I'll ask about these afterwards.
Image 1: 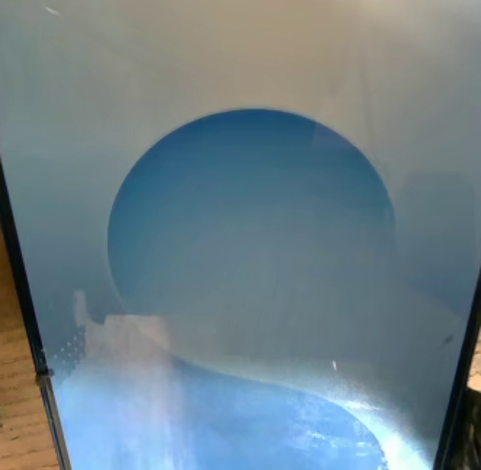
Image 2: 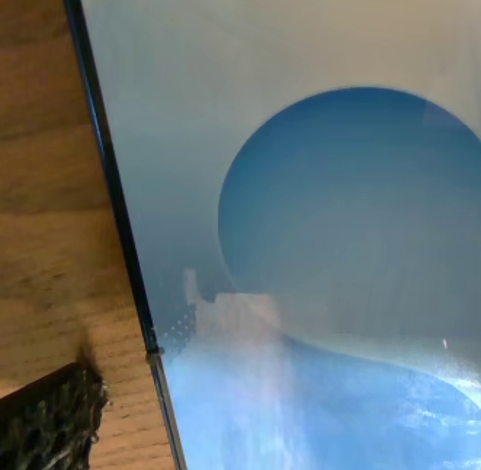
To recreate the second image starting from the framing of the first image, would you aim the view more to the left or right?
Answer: Left
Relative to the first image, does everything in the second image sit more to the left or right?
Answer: Right
